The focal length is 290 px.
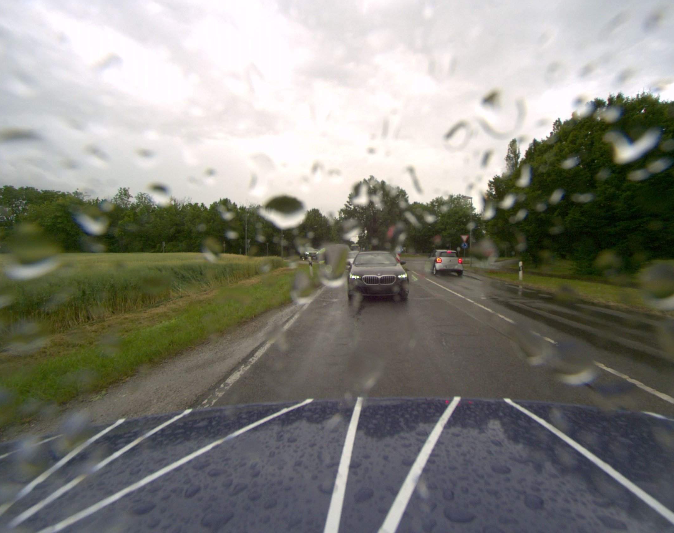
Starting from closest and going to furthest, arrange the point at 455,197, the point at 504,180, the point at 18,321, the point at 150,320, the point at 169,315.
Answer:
the point at 18,321 → the point at 150,320 → the point at 169,315 → the point at 504,180 → the point at 455,197

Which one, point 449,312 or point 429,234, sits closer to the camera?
point 449,312

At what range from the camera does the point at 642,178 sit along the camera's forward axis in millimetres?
12364

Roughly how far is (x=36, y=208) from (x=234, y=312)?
94528 mm

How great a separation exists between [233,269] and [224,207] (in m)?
48.9

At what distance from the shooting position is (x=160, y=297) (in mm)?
9816

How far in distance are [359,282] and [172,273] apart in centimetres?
920

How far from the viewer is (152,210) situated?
7000cm

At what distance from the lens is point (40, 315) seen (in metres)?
6.55

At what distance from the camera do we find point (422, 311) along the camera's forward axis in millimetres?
7429

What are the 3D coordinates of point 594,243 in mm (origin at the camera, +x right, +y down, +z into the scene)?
(15964, -1404, 16297)

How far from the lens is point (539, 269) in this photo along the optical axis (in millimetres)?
21870

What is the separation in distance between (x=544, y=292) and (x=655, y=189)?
855 cm

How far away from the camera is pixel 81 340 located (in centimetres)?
633

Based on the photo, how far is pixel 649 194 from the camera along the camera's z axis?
12419mm

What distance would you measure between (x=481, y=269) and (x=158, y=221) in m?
60.6

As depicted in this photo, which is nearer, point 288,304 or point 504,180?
point 288,304

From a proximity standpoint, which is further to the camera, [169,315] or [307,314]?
[169,315]

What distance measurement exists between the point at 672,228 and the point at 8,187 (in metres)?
126

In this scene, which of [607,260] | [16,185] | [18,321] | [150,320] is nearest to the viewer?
[18,321]

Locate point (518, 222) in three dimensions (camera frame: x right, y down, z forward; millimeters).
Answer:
(13336, -3239, 19763)

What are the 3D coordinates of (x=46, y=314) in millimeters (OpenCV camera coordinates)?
(-6227, 1031, 6837)

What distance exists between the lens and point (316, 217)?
2568 inches
